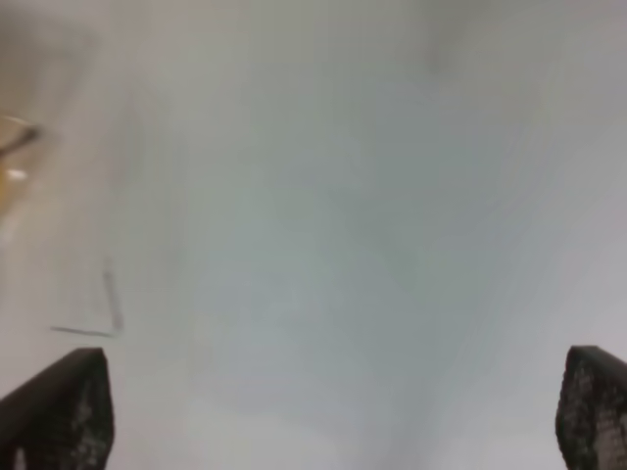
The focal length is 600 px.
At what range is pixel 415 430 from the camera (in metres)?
0.256

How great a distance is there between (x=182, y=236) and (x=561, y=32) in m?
0.158

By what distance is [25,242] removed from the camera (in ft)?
0.856

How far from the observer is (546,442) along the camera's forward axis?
0.812 ft

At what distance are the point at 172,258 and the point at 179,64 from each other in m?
0.079

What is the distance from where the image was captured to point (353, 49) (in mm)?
207

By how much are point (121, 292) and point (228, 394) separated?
0.065 meters

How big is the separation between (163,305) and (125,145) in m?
0.070

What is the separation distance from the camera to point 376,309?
238 mm

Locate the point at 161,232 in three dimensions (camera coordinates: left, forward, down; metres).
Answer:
(0.064, 0.248, -0.001)

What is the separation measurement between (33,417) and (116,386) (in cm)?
19.0

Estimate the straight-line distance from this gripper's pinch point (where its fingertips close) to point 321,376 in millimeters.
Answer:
138

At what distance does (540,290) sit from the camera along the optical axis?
0.223m

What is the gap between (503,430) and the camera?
24.8 cm

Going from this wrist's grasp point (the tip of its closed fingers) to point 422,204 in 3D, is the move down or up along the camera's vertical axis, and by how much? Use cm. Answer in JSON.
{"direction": "up", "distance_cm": 4.2}

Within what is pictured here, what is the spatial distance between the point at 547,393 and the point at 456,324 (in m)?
0.046

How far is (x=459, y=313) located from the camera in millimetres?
232

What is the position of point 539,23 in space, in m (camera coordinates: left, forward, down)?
(-0.071, 0.192, -0.068)

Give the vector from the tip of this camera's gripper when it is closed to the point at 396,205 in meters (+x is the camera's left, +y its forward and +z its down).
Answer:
(-0.028, 0.103, -0.041)

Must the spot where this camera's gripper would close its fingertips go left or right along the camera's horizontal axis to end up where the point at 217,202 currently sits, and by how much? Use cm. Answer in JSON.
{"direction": "left", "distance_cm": 4.2}

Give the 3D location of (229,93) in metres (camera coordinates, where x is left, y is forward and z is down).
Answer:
(0.032, 0.221, -0.053)

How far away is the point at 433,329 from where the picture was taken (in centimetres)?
23.7
